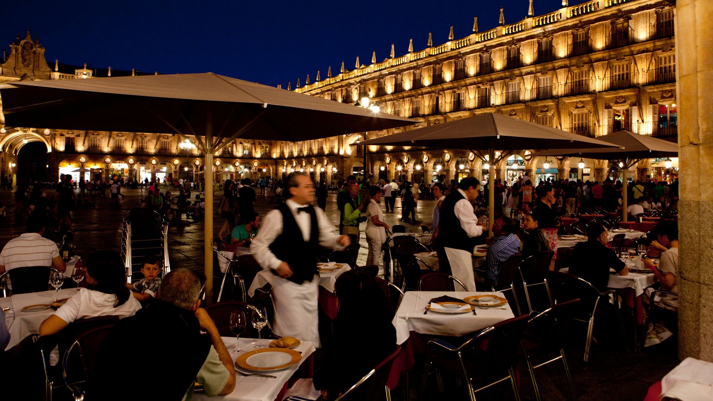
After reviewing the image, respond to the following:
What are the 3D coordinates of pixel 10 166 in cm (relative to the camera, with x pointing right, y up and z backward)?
(-3296, 328, -4350)

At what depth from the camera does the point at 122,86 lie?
319 centimetres

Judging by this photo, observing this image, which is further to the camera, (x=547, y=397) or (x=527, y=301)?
(x=527, y=301)

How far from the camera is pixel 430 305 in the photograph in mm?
3346

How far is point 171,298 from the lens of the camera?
1978mm

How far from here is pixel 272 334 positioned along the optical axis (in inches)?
129

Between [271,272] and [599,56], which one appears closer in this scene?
[271,272]

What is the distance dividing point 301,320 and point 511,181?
2950 centimetres

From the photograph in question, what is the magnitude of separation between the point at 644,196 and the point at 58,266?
1691 cm

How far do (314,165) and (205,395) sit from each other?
45.7 meters

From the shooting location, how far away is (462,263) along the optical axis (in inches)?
184

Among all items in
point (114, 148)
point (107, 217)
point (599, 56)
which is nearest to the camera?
point (107, 217)

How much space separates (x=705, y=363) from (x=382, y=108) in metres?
38.1

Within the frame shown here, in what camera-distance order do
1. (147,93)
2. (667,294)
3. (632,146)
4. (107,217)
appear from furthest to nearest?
(107,217), (632,146), (667,294), (147,93)

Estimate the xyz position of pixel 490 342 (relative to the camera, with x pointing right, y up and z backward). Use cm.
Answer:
(77, -82, -262)

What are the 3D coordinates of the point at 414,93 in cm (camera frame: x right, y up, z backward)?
(459, 844, -3578)

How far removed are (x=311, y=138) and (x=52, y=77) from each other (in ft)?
167

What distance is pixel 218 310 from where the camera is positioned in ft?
9.87

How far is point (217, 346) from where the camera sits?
7.10 feet

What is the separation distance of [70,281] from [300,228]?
3.94m

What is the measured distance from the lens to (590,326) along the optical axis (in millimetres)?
3957

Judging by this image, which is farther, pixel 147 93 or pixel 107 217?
pixel 107 217

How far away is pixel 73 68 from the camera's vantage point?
52812 millimetres
